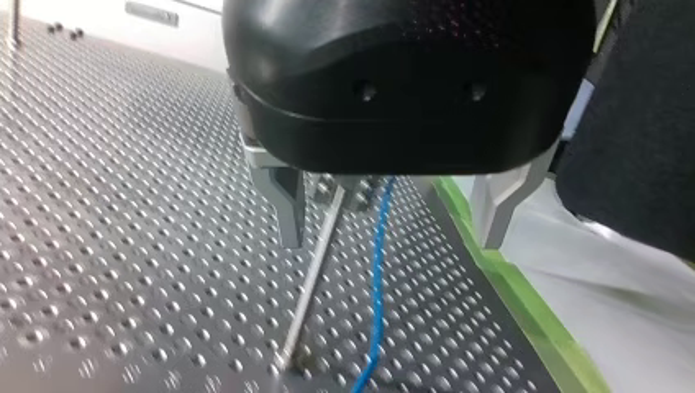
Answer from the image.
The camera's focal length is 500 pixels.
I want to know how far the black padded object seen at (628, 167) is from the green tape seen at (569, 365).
Approx. 53.3 centimetres.
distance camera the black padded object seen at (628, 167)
Approx. 79.5 centimetres.
